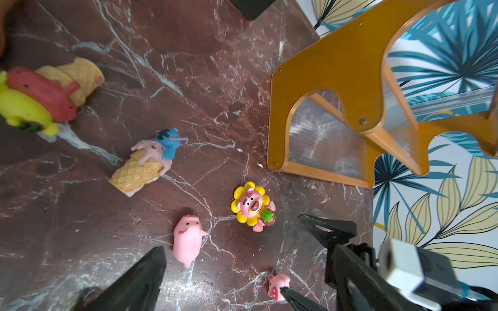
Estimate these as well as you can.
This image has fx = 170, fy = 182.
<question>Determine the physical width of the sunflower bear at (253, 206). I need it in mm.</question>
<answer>It measures about 56 millimeters.</answer>
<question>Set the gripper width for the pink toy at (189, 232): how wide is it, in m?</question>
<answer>That'd be about 0.033 meters.</answer>
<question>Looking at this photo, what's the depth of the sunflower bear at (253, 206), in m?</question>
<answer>0.249 meters or so.</answer>
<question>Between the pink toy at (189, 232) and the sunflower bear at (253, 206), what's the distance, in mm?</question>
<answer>Just about 92 millimeters.</answer>
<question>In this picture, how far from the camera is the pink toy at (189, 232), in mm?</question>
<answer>About 193 millimeters from the camera.</answer>
